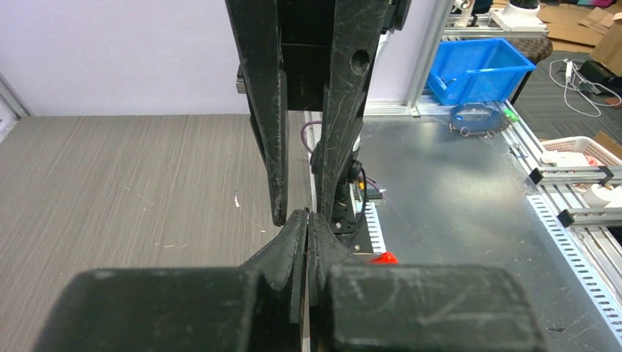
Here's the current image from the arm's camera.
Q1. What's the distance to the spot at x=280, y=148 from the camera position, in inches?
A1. 6 inches

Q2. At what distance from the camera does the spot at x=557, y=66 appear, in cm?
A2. 271 centimeters

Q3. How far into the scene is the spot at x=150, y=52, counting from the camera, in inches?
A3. 28 inches

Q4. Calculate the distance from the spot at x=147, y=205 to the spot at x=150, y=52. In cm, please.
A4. 35 centimeters

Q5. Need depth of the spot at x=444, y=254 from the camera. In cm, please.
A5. 58 centimeters

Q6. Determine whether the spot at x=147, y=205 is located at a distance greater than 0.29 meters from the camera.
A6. yes

